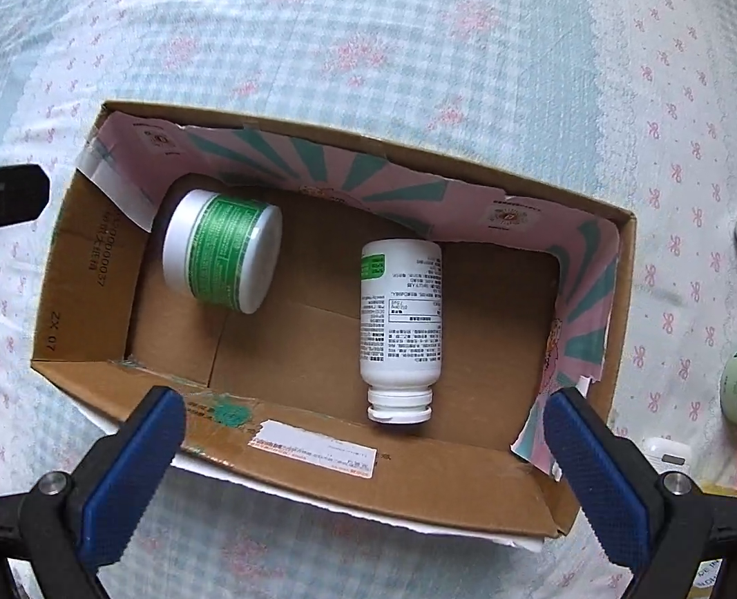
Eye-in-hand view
Query: Which one's nearer, pixel <638, 504> or pixel <202, 162>?
Result: pixel <638, 504>
Query: Tell me the distance from the camera to pixel <215, 155>. I need it in cm.
Result: 23.9
Query: Which object, pixel <280, 374> or pixel <262, 264>, has more distance to the camera?
Result: pixel <280, 374>
Query: Distance of pixel <380, 343> from the lens? I need it in cm.
Result: 23.9
Query: What is the depth value of pixel <615, 538>? I need it in cm.
Result: 6.9
Query: What's the straight distance from pixel <202, 162> over to pixel <615, 538>? I need it in cm.
Result: 29.0
